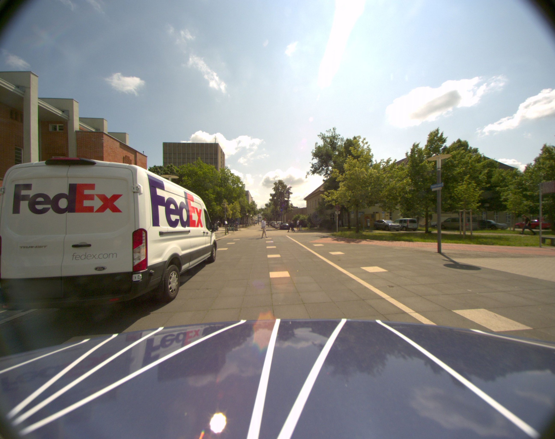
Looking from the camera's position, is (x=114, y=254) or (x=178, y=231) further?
(x=178, y=231)

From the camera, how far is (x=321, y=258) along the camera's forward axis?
817cm

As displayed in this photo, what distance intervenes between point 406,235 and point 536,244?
7185mm

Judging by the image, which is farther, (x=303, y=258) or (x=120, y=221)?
(x=303, y=258)

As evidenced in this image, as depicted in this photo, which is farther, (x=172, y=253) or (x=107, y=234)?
(x=172, y=253)

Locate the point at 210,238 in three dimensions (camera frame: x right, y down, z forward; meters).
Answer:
(-2.52, 0.63, 7.27)

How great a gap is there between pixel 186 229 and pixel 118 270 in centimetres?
211

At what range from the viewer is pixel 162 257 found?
357 centimetres

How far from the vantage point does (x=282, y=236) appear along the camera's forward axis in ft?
64.0

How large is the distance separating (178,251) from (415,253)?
9.30 metres

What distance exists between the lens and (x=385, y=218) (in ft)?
110

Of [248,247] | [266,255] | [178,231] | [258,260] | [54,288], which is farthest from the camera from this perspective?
[248,247]

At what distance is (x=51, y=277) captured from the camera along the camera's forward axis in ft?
8.61

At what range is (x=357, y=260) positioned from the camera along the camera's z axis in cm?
764

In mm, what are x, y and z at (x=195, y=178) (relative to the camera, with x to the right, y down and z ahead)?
(-21319, -11178, 50117)

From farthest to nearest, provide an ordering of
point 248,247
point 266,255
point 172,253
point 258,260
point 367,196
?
point 367,196
point 248,247
point 266,255
point 258,260
point 172,253

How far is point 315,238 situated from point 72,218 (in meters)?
14.6

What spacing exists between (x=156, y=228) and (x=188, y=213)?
1.69 m

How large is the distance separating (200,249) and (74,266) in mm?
3259

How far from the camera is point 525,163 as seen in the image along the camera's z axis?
21439 mm

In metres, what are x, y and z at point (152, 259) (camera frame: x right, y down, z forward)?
(-2.13, 0.64, 3.30)

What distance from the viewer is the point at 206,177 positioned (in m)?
49.2

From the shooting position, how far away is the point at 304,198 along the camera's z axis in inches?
2211
